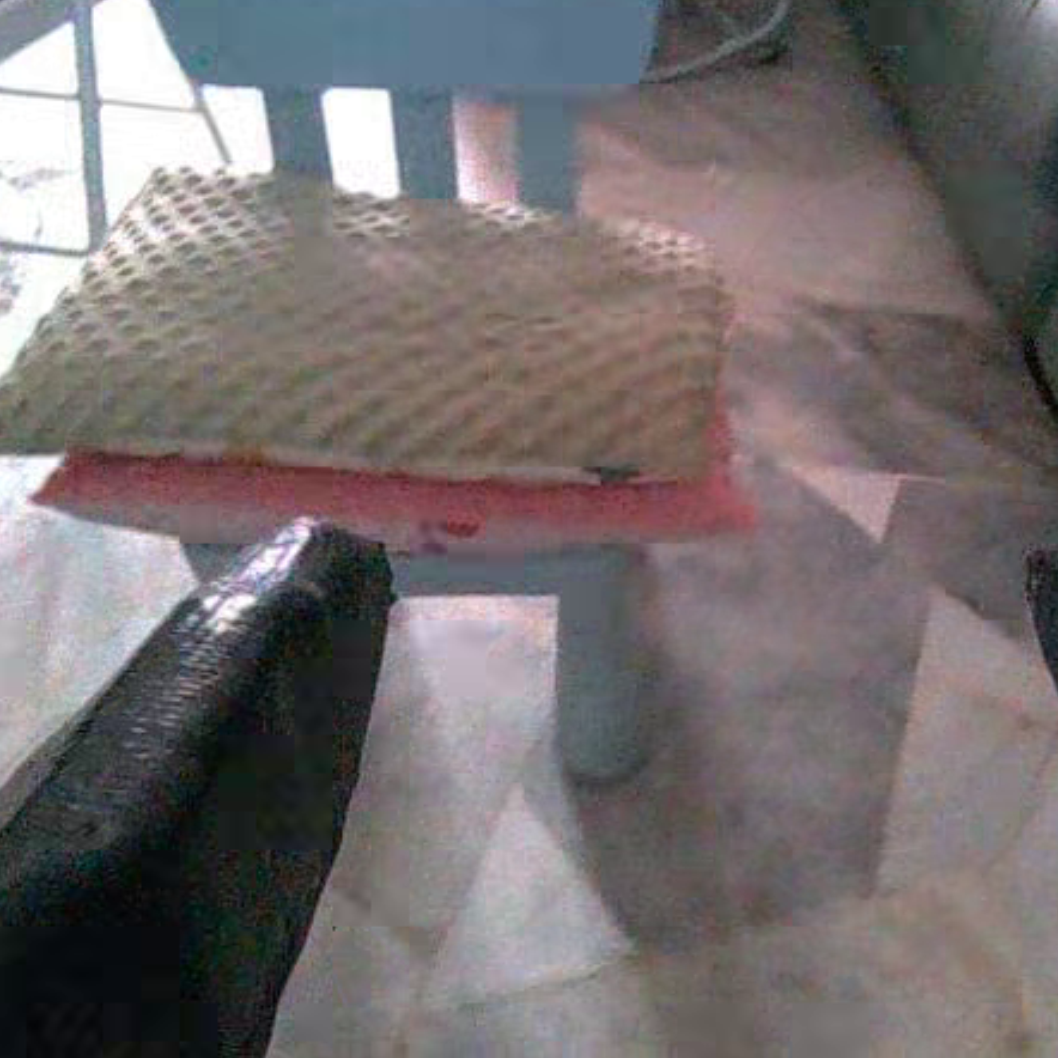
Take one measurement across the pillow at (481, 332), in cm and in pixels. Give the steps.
Actual size ≈ 39.3 cm
Opposite edges: (53, 309), (720, 346)
Size in pixels = √((720 − 53)² + (346 − 309)²) = 668 px
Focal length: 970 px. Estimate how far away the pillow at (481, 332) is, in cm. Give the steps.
Depth = focal length × actual size / size in pixels = 970 × 39.3 / 668 = 57.1 cm
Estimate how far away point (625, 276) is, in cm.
60.3
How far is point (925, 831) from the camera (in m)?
0.796
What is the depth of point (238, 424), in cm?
52.4
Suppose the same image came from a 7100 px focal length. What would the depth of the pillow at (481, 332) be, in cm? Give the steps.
Depth = focal length × actual size / size in pixels = 7100 × 39.3 / 668 = 417.7 cm
